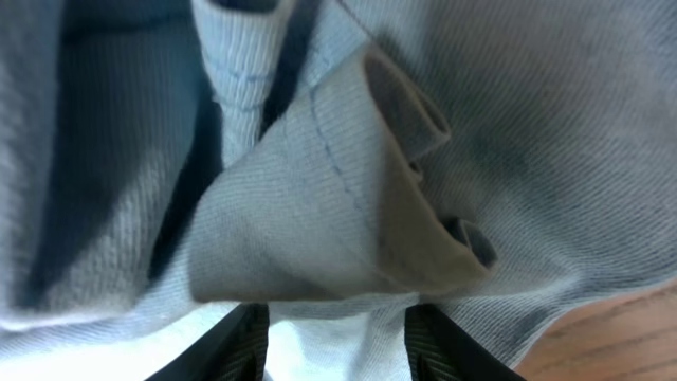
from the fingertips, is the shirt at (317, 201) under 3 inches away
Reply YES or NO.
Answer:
YES
